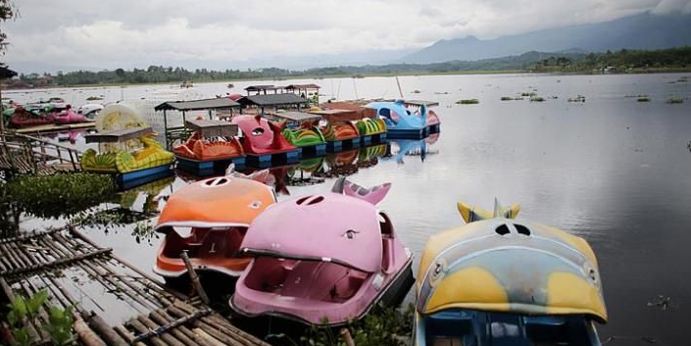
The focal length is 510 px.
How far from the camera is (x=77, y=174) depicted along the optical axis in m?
17.7

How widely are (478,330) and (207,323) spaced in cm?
374

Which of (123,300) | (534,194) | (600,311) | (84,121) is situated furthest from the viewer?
(84,121)

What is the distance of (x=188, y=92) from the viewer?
142 feet

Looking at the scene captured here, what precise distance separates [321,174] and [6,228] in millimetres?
12303

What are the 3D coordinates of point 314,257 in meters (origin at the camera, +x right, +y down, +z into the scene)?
(-0.41, 1.11, 6.67)

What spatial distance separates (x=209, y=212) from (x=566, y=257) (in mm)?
5802

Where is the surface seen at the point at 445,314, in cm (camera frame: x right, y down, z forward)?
(134, 189, 683)

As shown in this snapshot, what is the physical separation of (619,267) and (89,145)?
29.5 meters

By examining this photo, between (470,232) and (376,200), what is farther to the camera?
(376,200)

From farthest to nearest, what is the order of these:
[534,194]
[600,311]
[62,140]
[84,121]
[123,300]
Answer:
[84,121]
[62,140]
[534,194]
[123,300]
[600,311]

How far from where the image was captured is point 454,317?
6.76 metres

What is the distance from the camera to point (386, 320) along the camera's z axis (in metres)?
7.39

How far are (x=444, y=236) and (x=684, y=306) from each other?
507 cm

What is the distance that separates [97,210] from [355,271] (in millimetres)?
10827

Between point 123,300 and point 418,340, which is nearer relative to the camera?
point 418,340

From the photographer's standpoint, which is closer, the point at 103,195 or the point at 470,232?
the point at 470,232

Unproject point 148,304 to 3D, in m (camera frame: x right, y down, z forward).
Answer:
(-3.24, 2.16, 8.32)

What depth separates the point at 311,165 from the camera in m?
25.0

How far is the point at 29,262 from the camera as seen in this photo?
975 cm

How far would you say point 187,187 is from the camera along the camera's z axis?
31.7 ft

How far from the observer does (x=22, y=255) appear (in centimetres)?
1011

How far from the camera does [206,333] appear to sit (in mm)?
6830
